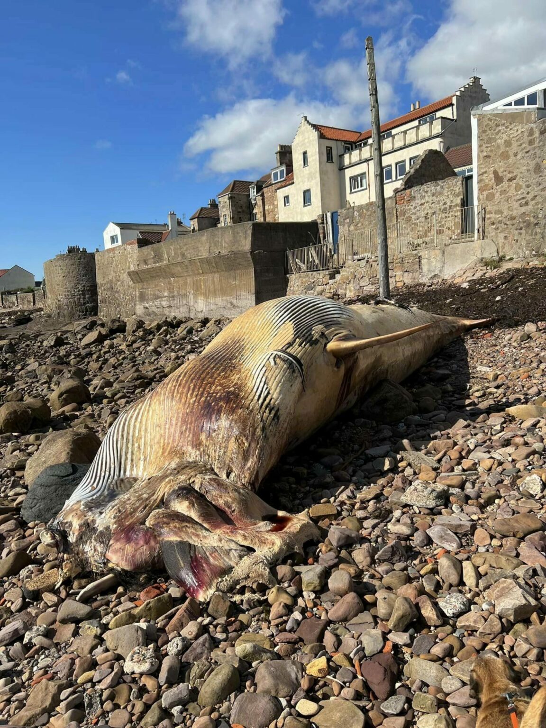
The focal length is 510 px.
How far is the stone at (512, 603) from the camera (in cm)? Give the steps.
Endpoints: (495, 583), (529, 617)
Physical size ≈ 22.9 cm
Apparent size = √((529 - 495)² + (617 - 583)²) = 48 px
Distance from the camera = focal length · physical size / apparent size = 510 · 22.9 / 48 = 243.3 cm
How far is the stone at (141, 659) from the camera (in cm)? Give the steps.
Endpoints: (124, 663), (159, 663)
Physical size ≈ 17.5 cm
Apparent size = 159 - 124 = 35 px
Distance from the camera = focal length · physical size / apparent size = 510 · 17.5 / 35 = 255.0 cm
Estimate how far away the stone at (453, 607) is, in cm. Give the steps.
Endpoints: (442, 611), (467, 598)
Physical size ≈ 14.3 cm
Apparent size = √((467 - 442)² + (611 - 598)²) = 28 px
Distance from the camera = focal length · physical size / apparent size = 510 · 14.3 / 28 = 260.5 cm
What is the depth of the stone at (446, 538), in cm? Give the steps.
Endpoints: (431, 526), (458, 550)
Physical size ≈ 21.6 cm
Apparent size = √((458 - 431)² + (550 - 526)²) = 36 px
Distance from the camera = focal length · physical size / apparent size = 510 · 21.6 / 36 = 306.0 cm
